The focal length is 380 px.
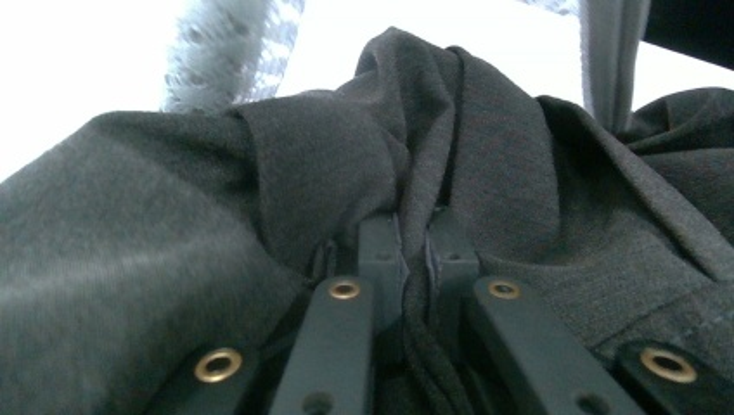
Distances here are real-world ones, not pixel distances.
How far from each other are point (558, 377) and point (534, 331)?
0.010 m

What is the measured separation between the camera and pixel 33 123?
8.26 inches

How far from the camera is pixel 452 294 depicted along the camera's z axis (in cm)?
8.2

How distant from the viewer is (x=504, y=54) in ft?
1.006

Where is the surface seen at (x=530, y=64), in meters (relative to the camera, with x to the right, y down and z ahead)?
(0.134, -0.115, 0.302)

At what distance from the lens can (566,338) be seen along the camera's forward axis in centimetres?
6.2

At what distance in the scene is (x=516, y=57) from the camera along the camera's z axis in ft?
1.004

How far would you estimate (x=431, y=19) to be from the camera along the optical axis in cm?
32.7

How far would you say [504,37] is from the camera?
0.322 meters

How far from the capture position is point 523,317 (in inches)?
2.64

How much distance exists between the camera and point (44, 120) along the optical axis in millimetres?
213

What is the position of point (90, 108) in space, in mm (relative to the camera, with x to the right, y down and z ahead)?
(-165, -59, 223)

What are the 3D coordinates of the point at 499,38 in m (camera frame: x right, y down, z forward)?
(0.115, -0.144, 0.319)
